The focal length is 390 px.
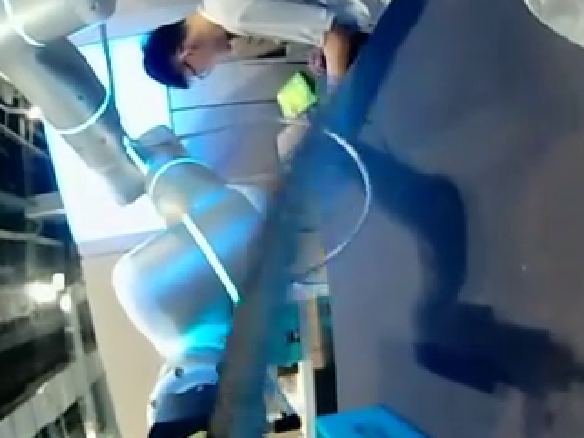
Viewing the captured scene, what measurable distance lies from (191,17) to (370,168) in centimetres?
75.3

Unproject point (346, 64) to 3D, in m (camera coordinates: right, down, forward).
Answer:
(0.159, -0.427, 0.995)

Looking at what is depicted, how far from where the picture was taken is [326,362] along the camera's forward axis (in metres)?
1.84

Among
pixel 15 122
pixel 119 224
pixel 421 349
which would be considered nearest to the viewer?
pixel 421 349

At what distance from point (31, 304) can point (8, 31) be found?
576.9 cm

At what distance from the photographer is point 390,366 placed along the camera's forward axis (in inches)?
25.43

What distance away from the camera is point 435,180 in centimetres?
48.2

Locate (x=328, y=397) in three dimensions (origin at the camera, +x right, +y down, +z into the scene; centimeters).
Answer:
(20.4, 87.8, 177.6)

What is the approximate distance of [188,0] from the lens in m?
2.24

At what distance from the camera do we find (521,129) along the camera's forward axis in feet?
1.04

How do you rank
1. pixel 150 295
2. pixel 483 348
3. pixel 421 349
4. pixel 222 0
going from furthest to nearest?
1. pixel 222 0
2. pixel 421 349
3. pixel 483 348
4. pixel 150 295

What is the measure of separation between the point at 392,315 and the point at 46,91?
0.62 meters

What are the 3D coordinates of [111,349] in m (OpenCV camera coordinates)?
(-1.153, 0.826, 2.176)

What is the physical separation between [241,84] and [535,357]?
208.1 cm

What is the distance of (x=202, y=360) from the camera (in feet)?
0.95

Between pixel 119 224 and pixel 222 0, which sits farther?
pixel 119 224

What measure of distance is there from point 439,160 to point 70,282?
6.29 m

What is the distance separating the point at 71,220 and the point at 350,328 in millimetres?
1641

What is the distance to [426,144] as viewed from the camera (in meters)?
0.49

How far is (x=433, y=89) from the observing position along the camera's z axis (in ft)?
1.49

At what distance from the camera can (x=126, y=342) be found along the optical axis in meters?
2.19

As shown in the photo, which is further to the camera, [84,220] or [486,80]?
[84,220]

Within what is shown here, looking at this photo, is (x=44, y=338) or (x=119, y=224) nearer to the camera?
(x=119, y=224)
